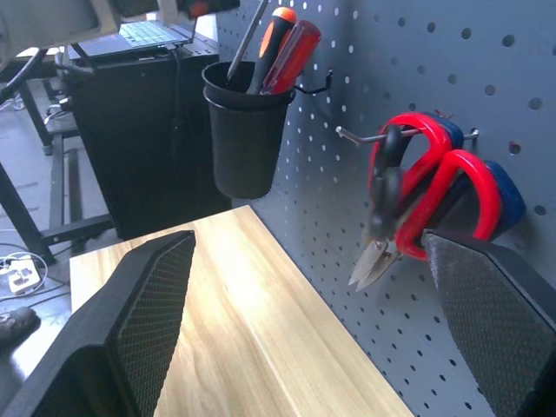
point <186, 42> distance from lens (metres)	0.763
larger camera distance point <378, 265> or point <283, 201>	point <283, 201>
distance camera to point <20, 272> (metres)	1.384
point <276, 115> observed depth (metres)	0.284
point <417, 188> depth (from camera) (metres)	0.193
